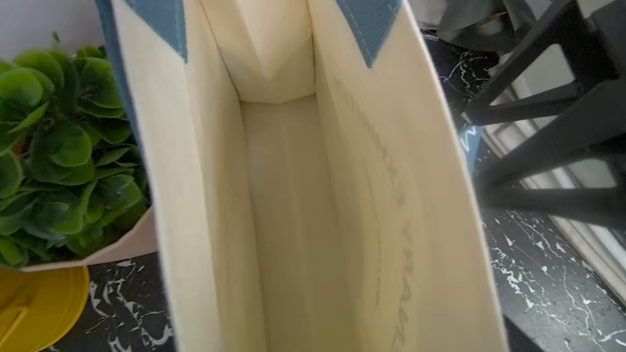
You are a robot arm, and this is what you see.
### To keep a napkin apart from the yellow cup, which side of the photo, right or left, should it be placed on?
Right

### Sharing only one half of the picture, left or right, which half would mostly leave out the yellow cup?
Right

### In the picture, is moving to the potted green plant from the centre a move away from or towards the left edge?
Towards

